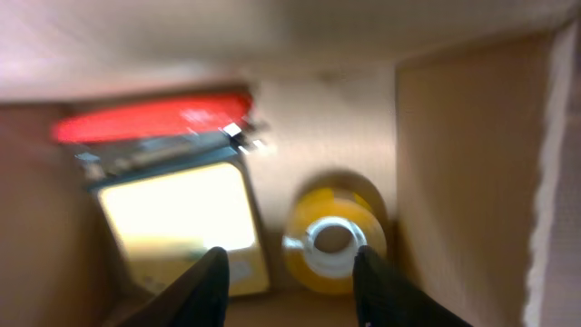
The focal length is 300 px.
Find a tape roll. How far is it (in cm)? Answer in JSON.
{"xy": [329, 208], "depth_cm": 15.6}
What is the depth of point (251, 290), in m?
0.175
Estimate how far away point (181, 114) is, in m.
0.141
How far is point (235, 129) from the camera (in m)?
0.147
